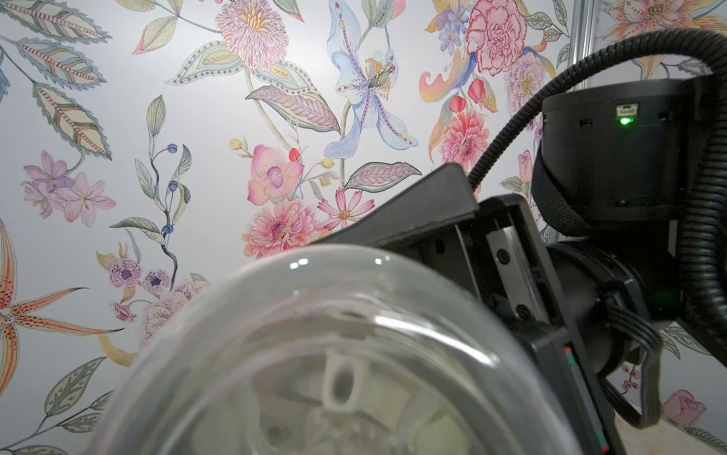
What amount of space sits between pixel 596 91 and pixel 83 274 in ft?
1.764

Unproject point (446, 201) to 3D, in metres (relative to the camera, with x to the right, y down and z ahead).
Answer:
(0.029, -0.009, 0.119)

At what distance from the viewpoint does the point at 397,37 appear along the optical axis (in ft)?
1.826

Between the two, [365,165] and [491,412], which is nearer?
[491,412]

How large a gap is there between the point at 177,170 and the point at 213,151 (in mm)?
54

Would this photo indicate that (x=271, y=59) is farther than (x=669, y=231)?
Yes

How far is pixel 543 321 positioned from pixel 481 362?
0.050 m

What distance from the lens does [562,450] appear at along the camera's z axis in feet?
0.243

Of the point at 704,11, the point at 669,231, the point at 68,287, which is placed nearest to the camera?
the point at 669,231

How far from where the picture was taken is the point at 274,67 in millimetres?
464

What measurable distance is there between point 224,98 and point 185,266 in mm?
233

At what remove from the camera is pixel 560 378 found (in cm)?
10.7

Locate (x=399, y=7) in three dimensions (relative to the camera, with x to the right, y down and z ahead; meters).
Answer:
(0.061, -0.358, 0.548)

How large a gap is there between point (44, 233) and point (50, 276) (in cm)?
5.2

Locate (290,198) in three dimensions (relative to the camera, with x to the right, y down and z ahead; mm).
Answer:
(-119, -46, 514)

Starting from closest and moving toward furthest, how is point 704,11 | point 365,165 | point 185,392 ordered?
point 185,392, point 365,165, point 704,11

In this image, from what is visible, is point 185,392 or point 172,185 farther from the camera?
point 172,185

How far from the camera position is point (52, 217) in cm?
36.7

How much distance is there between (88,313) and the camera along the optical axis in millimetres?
406

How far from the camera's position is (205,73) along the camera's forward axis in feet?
1.375

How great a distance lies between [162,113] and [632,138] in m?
0.474

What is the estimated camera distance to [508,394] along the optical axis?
0.284ft

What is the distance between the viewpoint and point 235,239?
0.482 metres
